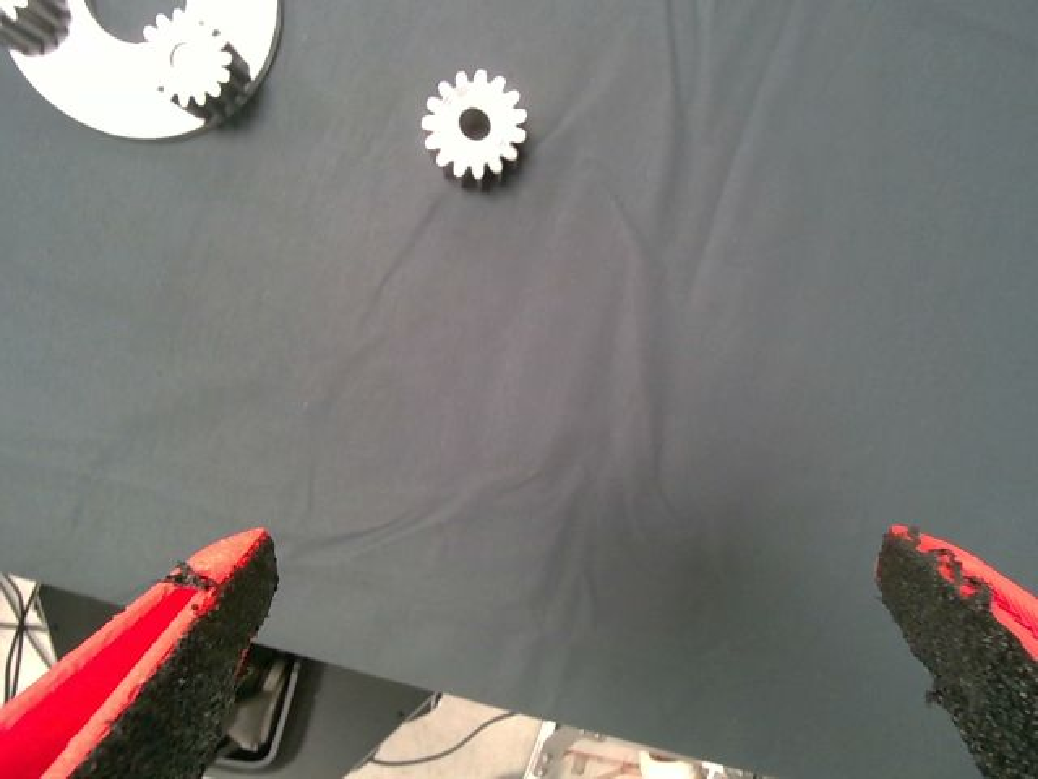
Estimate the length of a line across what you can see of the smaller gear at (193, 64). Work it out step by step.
Real size ≈ 4.0 cm
Edges: (165, 93), (223, 36)
Size in pixels = √((223 − 165)² + (93 − 36)²) = 81 px
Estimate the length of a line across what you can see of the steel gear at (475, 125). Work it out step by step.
Real size ≈ 5.2 cm
Edges: (437, 164), (511, 90)
Size in pixels = √((511 − 437)² + (164 − 90)²) = 105 px
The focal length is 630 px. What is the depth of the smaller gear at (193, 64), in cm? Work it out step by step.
Depth = focal length × real size / size in pixels = 630 × 4.0 / 81 = 31.1 cm
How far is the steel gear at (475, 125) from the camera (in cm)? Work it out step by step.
Depth = focal length × real size / size in pixels = 630 × 5.2 / 105 = 31.2 cm
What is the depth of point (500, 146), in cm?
30.9
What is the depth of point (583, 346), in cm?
35.2
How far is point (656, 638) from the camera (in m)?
0.38
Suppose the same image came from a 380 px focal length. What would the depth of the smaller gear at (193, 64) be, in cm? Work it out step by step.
Depth = focal length × real size / size in pixels = 380 × 4.0 / 81 = 18.8 cm
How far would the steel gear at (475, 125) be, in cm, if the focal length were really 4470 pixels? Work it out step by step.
Depth = focal length × real size / size in pixels = 4470 × 5.2 / 105 = 221.4 cm
